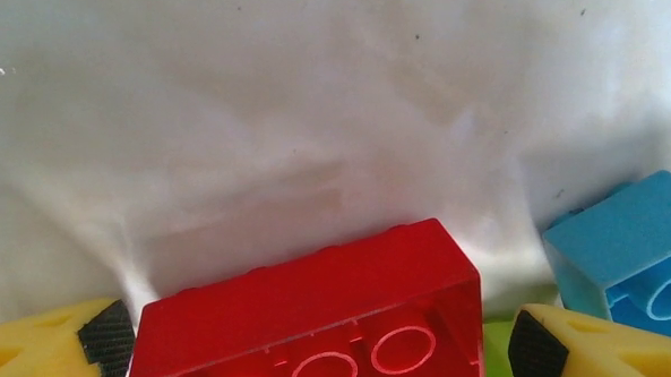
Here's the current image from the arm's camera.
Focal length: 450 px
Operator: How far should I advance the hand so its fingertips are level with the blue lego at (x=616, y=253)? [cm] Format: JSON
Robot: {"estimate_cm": 0.5}
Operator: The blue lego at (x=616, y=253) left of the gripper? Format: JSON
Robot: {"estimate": false}
